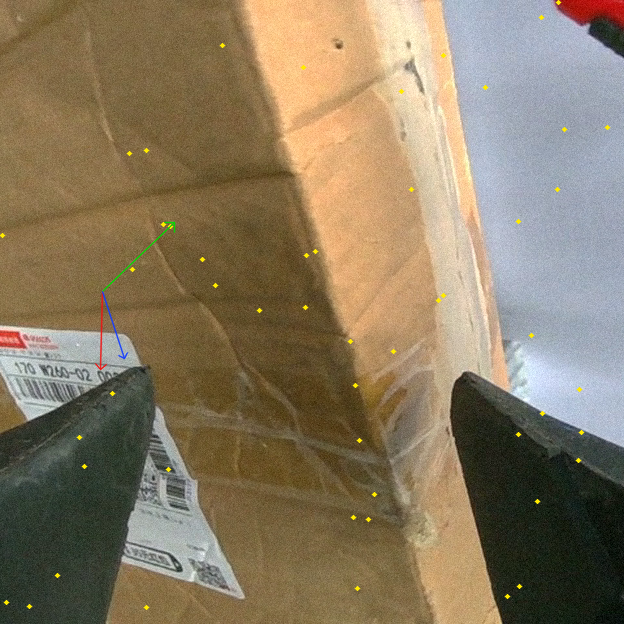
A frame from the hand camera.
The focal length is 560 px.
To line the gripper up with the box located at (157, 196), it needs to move 3.2 cm left.
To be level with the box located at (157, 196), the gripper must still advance 2.1 cm.
